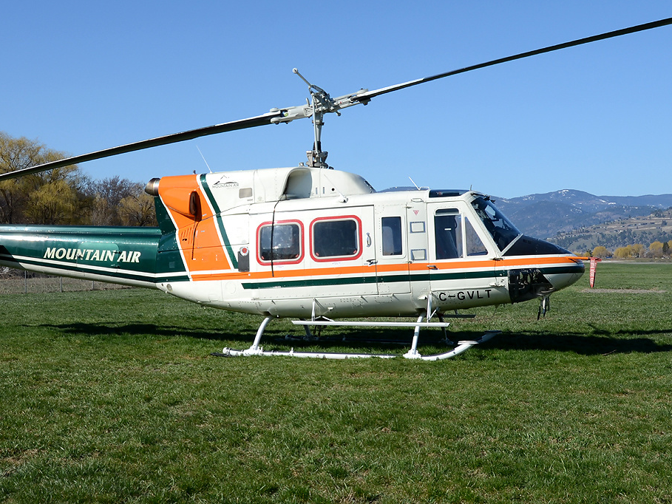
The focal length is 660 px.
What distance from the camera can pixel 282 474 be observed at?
589 cm

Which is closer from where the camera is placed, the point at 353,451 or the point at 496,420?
the point at 353,451

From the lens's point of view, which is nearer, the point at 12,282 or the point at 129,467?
the point at 129,467

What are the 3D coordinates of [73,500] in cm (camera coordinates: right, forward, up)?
(-204, 509, -193)

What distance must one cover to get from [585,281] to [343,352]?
34.1m

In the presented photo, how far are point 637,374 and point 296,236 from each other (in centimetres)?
607

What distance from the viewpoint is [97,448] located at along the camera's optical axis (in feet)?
21.0

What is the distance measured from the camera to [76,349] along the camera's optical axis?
41.6 ft

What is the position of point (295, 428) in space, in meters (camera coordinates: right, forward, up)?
(-0.46, 7.31, -1.93)

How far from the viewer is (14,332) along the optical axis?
1459cm

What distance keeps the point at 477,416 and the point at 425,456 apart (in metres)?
1.75

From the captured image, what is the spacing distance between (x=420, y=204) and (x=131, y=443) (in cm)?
714

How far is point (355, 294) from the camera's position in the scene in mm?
12346

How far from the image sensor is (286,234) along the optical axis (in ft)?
41.1

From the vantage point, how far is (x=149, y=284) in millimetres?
13695

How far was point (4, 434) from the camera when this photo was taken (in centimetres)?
673

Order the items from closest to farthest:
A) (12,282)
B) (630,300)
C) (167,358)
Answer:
(167,358), (630,300), (12,282)

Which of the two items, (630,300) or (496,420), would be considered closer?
(496,420)

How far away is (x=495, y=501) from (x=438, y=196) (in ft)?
24.3

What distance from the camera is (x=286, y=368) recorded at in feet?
36.0

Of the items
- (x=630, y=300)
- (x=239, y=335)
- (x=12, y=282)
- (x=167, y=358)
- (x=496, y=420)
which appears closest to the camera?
(x=496, y=420)

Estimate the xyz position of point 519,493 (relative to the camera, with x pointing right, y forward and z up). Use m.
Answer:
(1.48, 5.62, -1.96)

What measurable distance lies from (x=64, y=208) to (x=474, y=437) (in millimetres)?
65654
